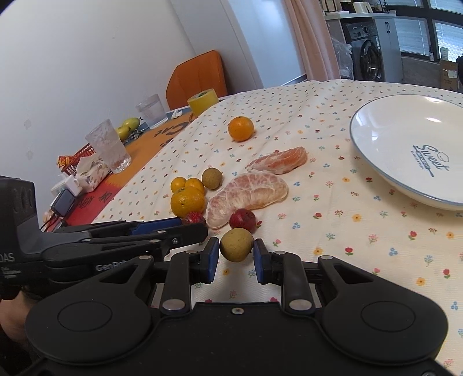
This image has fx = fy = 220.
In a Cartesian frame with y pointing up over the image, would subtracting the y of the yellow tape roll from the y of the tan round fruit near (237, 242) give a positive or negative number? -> negative
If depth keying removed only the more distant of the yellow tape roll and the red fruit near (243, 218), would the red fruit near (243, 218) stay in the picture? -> yes
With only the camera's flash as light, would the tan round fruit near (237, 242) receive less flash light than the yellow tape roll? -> no
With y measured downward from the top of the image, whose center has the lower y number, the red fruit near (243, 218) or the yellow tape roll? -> the yellow tape roll
